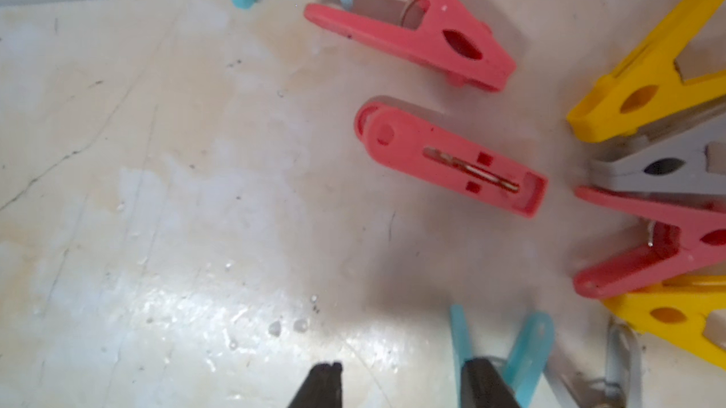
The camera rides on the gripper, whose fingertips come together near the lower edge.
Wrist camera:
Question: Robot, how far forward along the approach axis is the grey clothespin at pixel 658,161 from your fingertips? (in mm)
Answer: 42 millimetres

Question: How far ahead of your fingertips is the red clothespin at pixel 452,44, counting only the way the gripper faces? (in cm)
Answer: 5.0 centimetres

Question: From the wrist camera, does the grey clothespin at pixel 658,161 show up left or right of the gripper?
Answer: right

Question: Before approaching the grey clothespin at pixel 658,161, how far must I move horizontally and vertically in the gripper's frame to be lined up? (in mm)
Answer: right 72 millimetres / up 40 millimetres

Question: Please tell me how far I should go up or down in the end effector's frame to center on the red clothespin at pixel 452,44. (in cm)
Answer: up 7.0 centimetres

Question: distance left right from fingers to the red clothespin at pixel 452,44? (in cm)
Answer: right 1.0 centimetres

